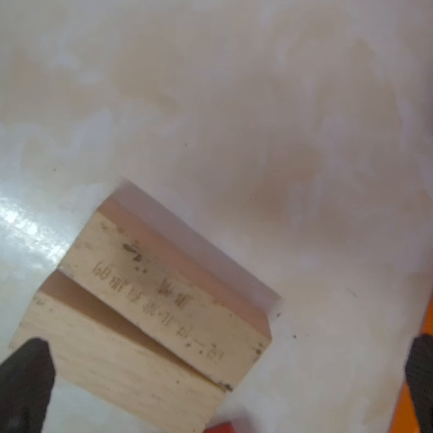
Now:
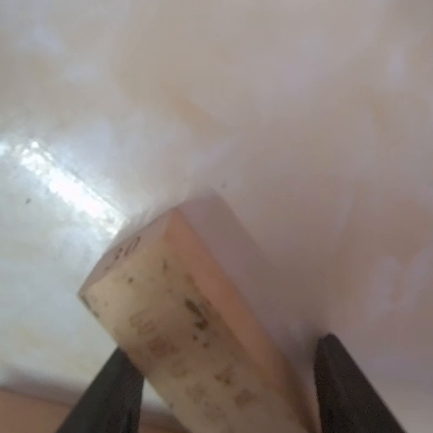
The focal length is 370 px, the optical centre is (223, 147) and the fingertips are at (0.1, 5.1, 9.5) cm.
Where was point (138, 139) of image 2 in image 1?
[127, 120]
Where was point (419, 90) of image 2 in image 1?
[296, 73]
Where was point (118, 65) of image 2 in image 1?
[113, 73]
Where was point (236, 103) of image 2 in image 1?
[188, 91]
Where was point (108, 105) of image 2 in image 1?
[108, 99]
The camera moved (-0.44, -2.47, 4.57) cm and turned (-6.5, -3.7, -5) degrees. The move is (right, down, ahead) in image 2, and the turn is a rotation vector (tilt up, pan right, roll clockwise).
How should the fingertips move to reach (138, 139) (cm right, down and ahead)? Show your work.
Same point in image 1: (127, 120)
Lens distortion: small
Without the rotation = (127, 120) rotated by (6.5, 3.7, 5) degrees = (155, 71)
Parallax in y = 71 - 139 = -68 px
Pixels from centre = 71 - 147 = -76 px
Depth = (focal length * move down - pixels from centre * move ahead) / parallax = (370 * (-2.47) - (-76) * 4.57) / (-68) = (-913.9 - (-347.32)) / (-68) = -566.58 / (-68) = 8.3 cm
Right of the camera = (x - centre x) * depth / focal length = (138 - 223) * 8.3 / 370 = -1.9 cm
Down from the camera = (y - centre y) * depth / focal length = (139 - 147) * 8.3 / 370 = -0.2 cm
From the fingertips = (right, down, depth) - fingertips = (-1.9, -0.2, 8.3) - (0.1, 5.1, 9.5) = (-2.0, -5.3, -1.2) cm
Would closing now pinch that exact spot? no
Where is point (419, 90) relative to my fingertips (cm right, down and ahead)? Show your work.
Same point in image 1: (296, 73)
Lens distortion: small
Without the rotation = (296, 73) rotated by (6.5, 3.7, 5) degrees = (332, 35)
Parallax in x = 332 - 419 = -87 px
Pixels from centre = 332 - 223 = 109 px
Depth = (focal length * move right - pixels from centre * move ahead) / parallax = (370 * (-0.44) - 109 * 4.57) / (-87) = (-162.8 - 498.13) / (-87) = -660.93 / (-87) = 7.6 cm
Right of the camera = (x - centre x) * depth / focal length = (419 - 223) * 7.6 / 370 = 4.0 cm
Down from the camera = (y - centre y) * depth / focal length = (90 - 147) * 7.6 / 370 = -1.2 cm
From the fingertips = (right, down, depth) - fingertips = (4.0, -1.2, 7.6) - (0.1, 5.1, 9.5) = (3.9, -6.3, -1.9) cm
Would closing now pinch that exact spot? no
